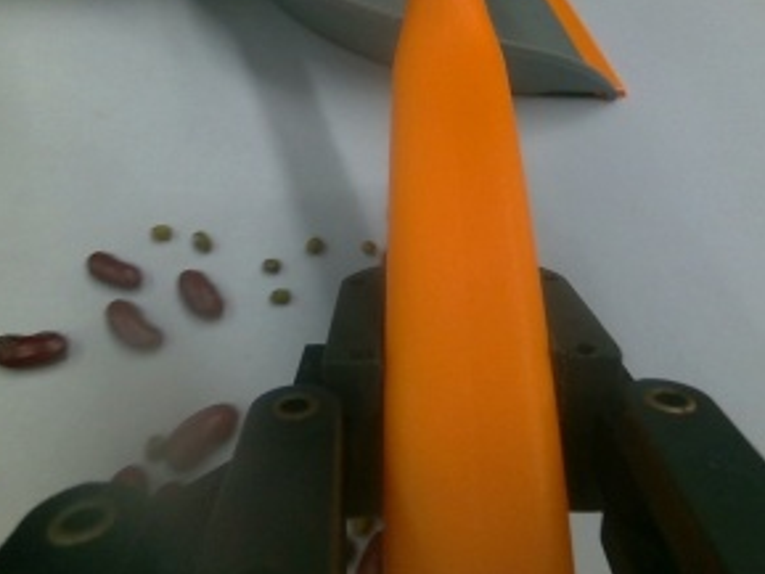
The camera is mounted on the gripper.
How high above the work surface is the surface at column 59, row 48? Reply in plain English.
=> Its height is 0.0 cm.
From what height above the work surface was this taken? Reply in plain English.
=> It's 13.2 cm up.
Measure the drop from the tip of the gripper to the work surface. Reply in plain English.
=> The tips are 3.7 cm up.
